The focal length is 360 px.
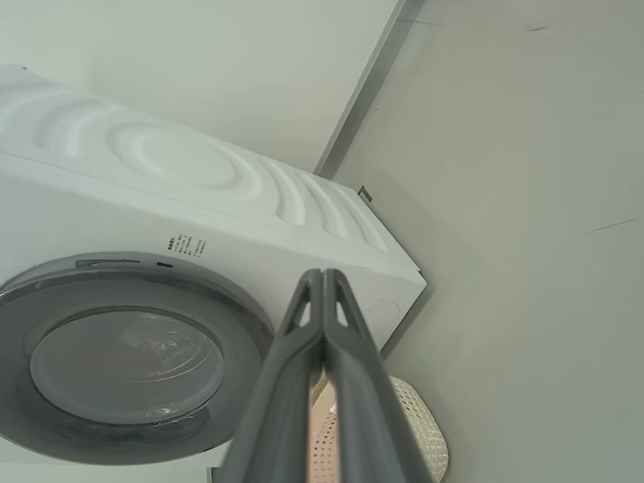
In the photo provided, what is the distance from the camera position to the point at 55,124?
1.710 ft

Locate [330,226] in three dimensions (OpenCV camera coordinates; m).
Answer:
(0.014, -0.028, 0.676)

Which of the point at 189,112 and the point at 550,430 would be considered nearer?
the point at 550,430

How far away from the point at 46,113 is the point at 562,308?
0.786m

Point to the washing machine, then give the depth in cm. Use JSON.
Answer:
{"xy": [171, 174], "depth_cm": 55.3}

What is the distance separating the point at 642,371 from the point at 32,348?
77.8 centimetres

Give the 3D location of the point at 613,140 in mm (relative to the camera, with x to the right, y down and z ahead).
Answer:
(387, -134, 501)

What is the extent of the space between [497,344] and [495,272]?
0.391ft

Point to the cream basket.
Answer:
(422, 425)

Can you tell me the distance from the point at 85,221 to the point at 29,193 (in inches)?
2.43

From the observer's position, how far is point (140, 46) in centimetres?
84.4

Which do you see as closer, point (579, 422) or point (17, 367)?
point (579, 422)

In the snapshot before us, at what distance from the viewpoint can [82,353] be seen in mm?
571

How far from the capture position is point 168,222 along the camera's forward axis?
0.461 meters

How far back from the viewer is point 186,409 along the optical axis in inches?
25.88

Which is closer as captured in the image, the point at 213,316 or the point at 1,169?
the point at 1,169

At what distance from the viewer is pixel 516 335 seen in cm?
52.0

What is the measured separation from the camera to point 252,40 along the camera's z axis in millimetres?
894

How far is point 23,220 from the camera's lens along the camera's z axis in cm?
41.5
